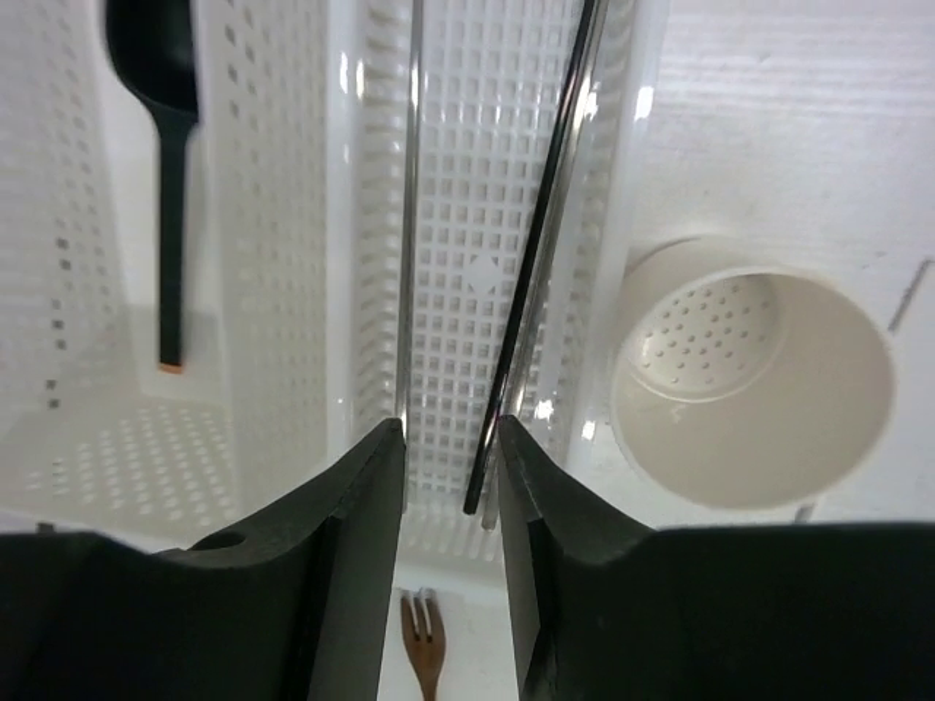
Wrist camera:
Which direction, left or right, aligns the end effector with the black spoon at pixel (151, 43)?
Left

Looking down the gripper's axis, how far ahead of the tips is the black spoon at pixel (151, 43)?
12.3 centimeters

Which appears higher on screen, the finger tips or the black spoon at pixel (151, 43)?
The black spoon at pixel (151, 43)

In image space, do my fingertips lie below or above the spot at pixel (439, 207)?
Below

